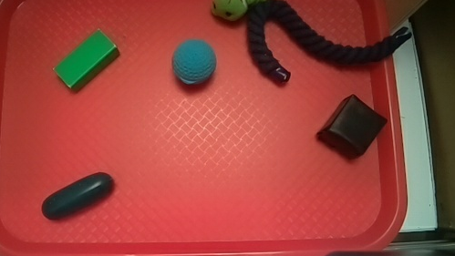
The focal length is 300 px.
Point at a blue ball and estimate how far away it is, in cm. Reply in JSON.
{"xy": [193, 61], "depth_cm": 26.5}
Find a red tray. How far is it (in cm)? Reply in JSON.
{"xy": [186, 213], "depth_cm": 28.1}
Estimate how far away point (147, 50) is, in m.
0.296
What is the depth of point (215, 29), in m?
0.297
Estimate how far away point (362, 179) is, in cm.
28.2
